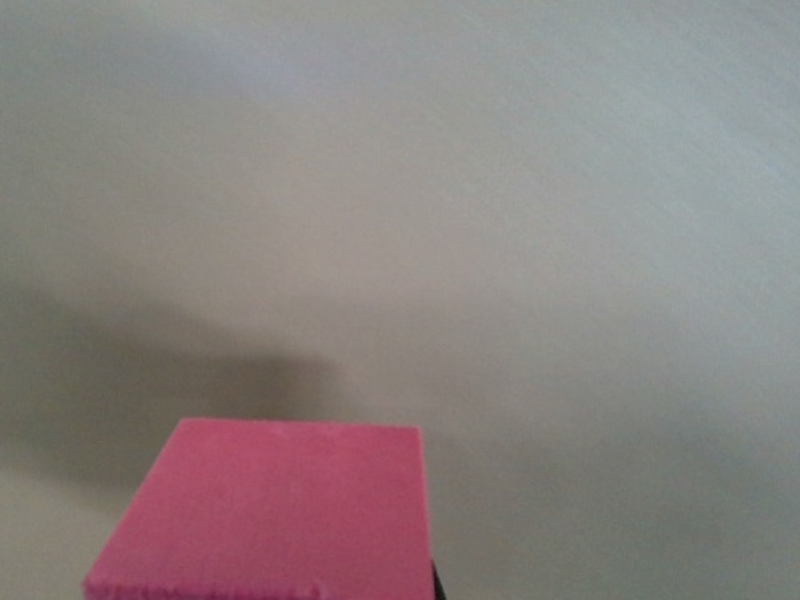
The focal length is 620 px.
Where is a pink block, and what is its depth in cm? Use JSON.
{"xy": [260, 583], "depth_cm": 10.4}
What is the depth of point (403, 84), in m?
0.164
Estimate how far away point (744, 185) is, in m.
0.170
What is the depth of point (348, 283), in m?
0.186
